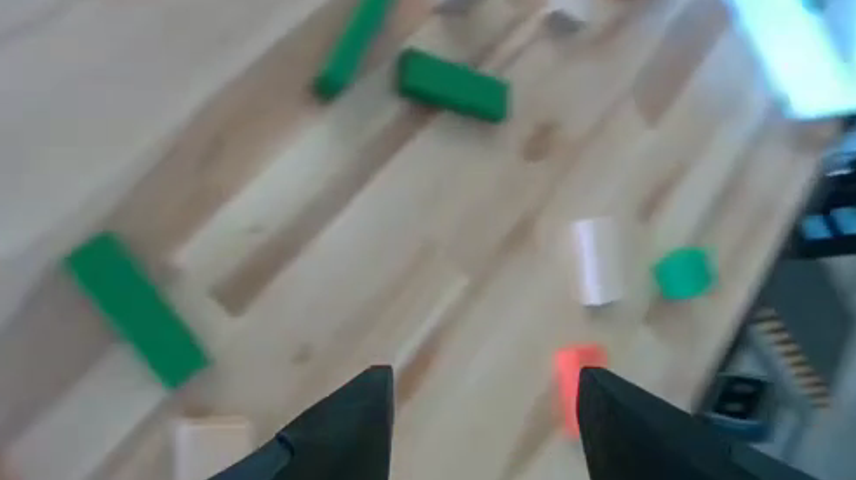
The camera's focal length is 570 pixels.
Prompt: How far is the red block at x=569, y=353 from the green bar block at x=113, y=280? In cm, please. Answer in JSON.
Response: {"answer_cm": 28.5}

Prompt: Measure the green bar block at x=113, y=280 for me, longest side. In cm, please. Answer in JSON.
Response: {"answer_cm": 7.4}

